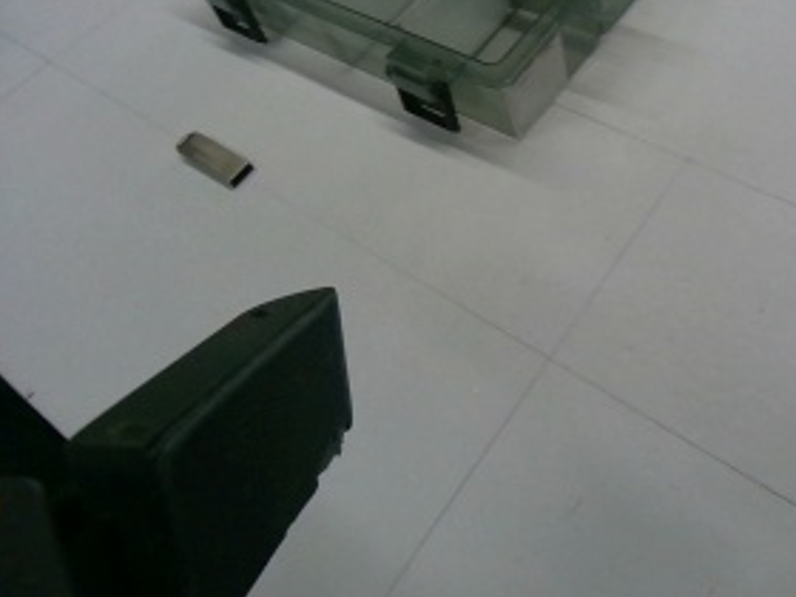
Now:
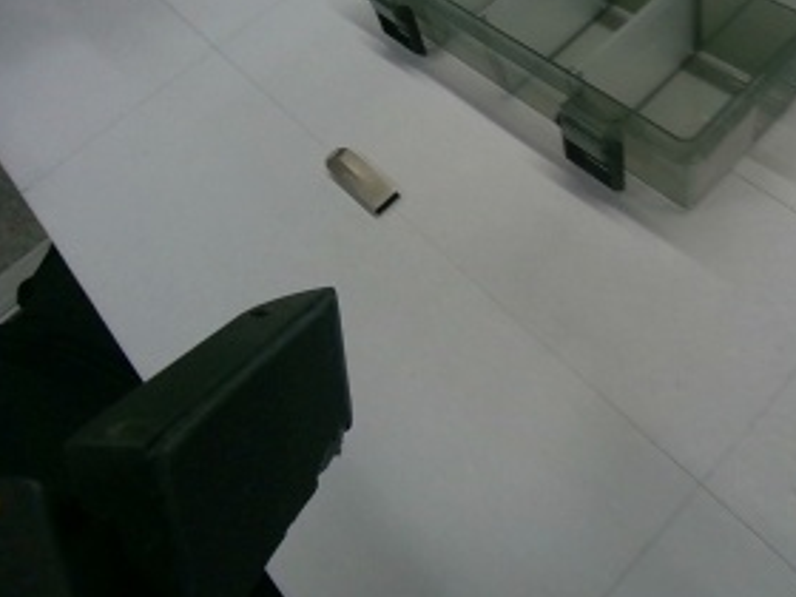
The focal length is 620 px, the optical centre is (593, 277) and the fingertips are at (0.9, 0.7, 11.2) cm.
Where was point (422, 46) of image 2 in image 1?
[262, 35]
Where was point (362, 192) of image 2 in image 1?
[215, 169]
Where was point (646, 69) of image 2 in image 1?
[468, 25]
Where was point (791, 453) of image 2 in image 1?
[624, 318]
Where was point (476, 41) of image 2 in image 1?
[305, 14]
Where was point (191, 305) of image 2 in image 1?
[52, 298]
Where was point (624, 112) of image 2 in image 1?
[444, 53]
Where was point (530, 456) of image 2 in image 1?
[396, 365]
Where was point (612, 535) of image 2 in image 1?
[476, 415]
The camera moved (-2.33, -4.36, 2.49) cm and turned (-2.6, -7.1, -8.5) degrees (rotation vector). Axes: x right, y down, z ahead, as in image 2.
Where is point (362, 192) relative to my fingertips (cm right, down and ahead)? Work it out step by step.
Match in image 1: (215, 169)
Lens distortion: small
Corrected for the turn = (215, 169) rotated by (2.6, 7.1, 8.5) degrees = (330, 101)
Parallax in y = 101 - 192 = -91 px
Pixels from centre = 101 - 277 = -176 px
Depth = (focal length * move down - pixels from centre * move ahead) / parallax = (620 * (-4.36) - (-176) * 2.49) / (-91) = (-2703.2 - (-438.24)) / (-91) = -2264.96 / (-91) = 24.9 cm
Right of the camera = (x - centre x) * depth / focal length = (362 - 593) * 24.9 / 620 = -9.3 cm
Down from the camera = (y - centre y) * depth / focal length = (192 - 277) * 24.9 / 620 = -3.4 cm
From the fingertips = (right, down, depth) - fingertips = (-9.3, -3.4, 24.9) - (0.9, 0.7, 11.2) = (-10.2, -4.1, 13.7) cm
Would the fingertips close on that exact spot? no
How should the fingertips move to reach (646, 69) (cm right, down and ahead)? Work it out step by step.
Match in image 1: (468, 25)
Lens distortion: small
Corrected for the turn = (468, 25) rotated by (2.6, 7.1, 8.5) degrees = (585, -15)
Parallax in y = -15 - 69 = -84 px
Pixels from centre = -15 - 277 = -292 px
Depth = (focal length * move down - pixels from centre * move ahead) / parallax = (620 * (-4.36) - (-292) * 2.49) / (-84) = (-2703.2 - (-727.08)) / (-84) = -1976.12 / (-84) = 23.5 cm
Right of the camera = (x - centre x) * depth / focal length = (646 - 593) * 23.5 / 620 = 2.0 cm
Down from the camera = (y - centre y) * depth / focal length = (69 - 277) * 23.5 / 620 = -7.9 cm
From the fingertips = (right, down, depth) - fingertips = (2.0, -7.9, 23.5) - (0.9, 0.7, 11.2) = (1.1, -8.6, 12.3) cm
Would the fingertips close on that exact spot? no
